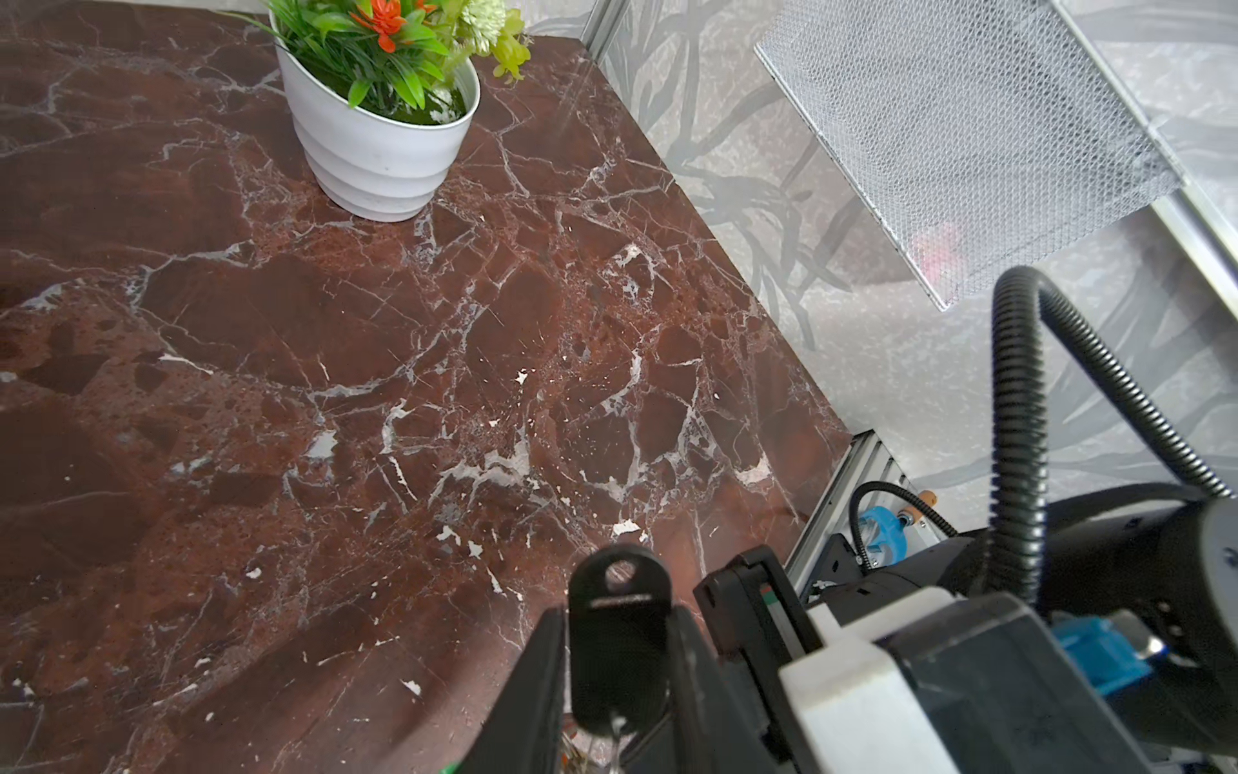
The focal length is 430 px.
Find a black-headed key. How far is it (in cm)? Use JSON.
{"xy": [616, 660], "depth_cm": 9.2}
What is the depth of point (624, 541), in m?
0.398
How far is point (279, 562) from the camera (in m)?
0.263
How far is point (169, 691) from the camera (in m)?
0.222
